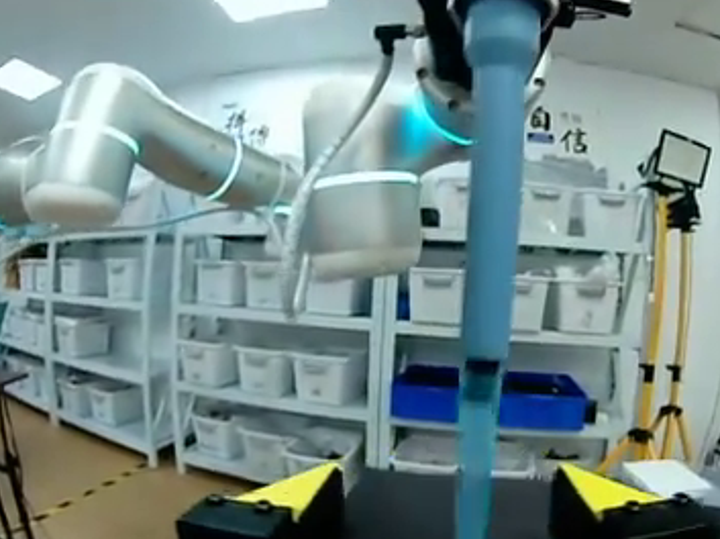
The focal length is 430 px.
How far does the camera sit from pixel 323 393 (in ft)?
6.406

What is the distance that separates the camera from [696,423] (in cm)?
183.8

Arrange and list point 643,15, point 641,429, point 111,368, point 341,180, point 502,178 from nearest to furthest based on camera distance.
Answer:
point 502,178
point 341,180
point 641,429
point 643,15
point 111,368

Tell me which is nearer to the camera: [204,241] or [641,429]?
[641,429]

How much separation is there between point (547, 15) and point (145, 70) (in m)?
3.591

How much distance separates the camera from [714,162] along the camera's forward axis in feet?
6.395

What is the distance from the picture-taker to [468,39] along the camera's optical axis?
0.272 ft

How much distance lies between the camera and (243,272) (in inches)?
86.95

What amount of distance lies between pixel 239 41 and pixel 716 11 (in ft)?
9.199

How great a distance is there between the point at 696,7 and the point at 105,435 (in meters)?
4.206

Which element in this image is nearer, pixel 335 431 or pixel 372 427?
pixel 372 427

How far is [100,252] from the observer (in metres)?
3.055

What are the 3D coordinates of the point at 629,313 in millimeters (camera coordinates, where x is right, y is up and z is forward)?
(1391, -208, 1921)

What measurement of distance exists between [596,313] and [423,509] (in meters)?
1.380

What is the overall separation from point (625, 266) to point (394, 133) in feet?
6.769

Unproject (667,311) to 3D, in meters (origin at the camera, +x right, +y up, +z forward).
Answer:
(1.693, -0.201, 1.940)

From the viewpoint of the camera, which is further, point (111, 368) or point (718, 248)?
point (111, 368)

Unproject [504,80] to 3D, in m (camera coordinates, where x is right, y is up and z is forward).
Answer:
(0.027, 0.039, 0.077)

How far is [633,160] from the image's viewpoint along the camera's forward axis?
2.107 metres

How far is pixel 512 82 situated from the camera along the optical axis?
0.254ft

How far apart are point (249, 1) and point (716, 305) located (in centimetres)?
320.6

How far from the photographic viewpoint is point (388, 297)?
188.6cm

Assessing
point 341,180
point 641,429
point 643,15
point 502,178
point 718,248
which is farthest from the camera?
point 718,248
